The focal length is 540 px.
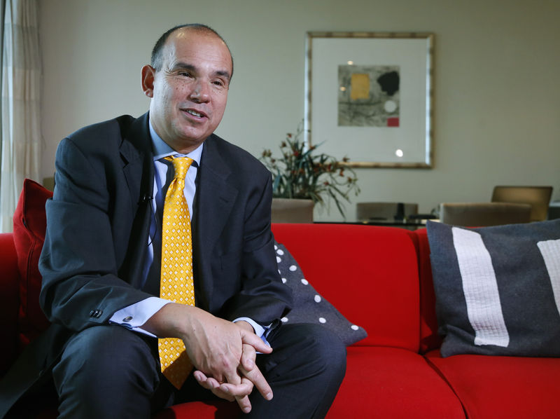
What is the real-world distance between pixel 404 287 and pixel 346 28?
4237 mm

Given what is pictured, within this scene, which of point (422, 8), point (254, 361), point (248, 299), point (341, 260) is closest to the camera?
point (254, 361)

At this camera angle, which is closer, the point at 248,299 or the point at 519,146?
the point at 248,299

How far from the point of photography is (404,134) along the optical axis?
17.9 ft

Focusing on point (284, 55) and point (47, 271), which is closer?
point (47, 271)

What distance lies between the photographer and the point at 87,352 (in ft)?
3.34

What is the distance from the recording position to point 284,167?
5508 millimetres

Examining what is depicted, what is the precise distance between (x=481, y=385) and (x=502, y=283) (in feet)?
1.28

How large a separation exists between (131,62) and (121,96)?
0.35 m

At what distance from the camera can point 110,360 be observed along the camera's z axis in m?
1.01

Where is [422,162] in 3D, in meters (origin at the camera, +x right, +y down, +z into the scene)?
(1.44, -0.48, 5.45)

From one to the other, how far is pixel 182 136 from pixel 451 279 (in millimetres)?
915

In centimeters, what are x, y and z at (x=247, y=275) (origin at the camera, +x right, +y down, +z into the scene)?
(-8, 17, 141)

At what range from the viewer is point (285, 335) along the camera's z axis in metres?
1.26

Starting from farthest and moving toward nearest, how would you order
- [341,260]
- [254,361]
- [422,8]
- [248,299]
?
[422,8], [341,260], [248,299], [254,361]

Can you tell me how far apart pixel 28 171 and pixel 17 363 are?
420 cm

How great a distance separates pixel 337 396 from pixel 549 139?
504cm

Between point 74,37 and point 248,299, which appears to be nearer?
point 248,299

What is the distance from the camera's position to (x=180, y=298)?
128 cm

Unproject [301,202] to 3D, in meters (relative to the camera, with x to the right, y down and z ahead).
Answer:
(0.11, -0.04, 2.87)

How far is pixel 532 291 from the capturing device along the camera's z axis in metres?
1.61

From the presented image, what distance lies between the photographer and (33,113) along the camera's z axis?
512cm

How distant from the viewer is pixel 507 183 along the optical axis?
549cm
